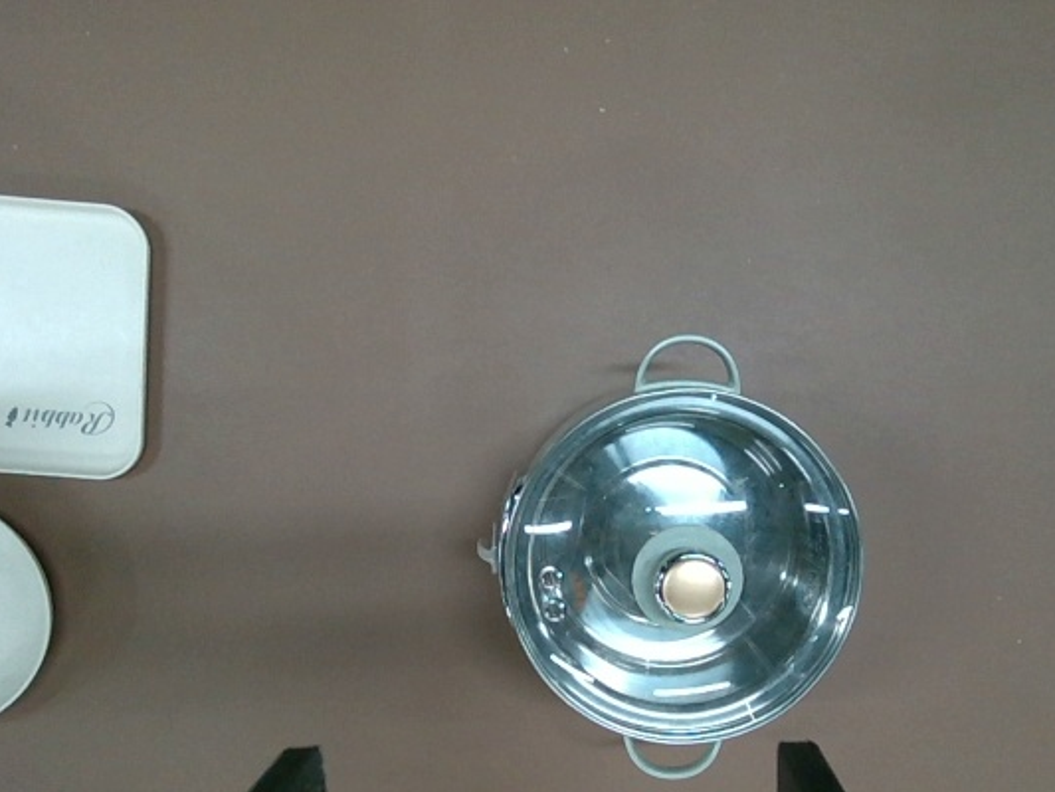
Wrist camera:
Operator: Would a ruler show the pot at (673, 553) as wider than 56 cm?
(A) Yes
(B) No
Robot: (B) No
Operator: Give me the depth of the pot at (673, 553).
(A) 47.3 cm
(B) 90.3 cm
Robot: (A) 47.3 cm
